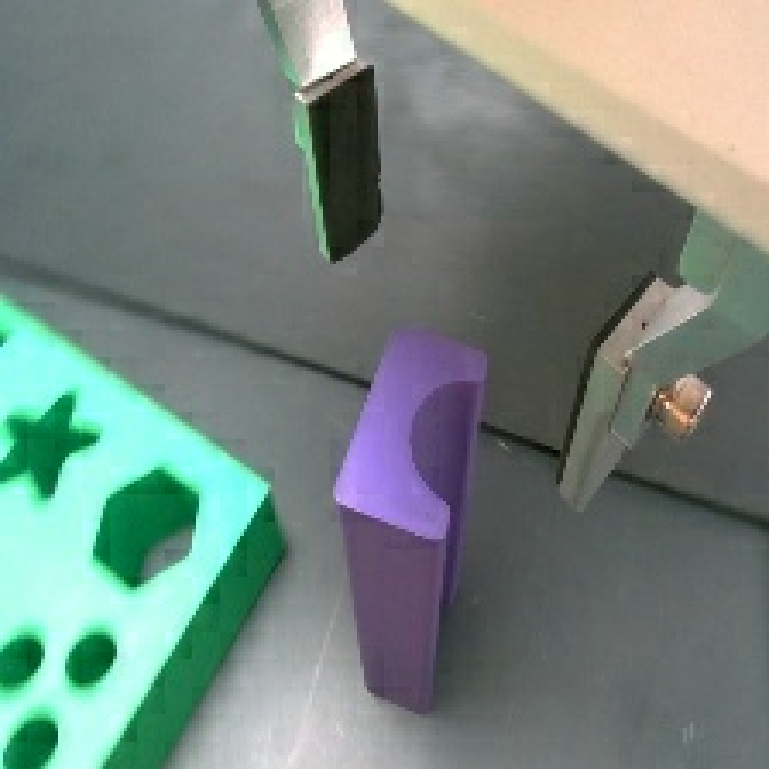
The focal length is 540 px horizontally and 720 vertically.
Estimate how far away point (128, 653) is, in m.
0.238
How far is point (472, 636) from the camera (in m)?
0.299
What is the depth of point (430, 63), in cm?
32.6
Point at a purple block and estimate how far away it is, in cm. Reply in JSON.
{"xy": [403, 482], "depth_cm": 16.6}
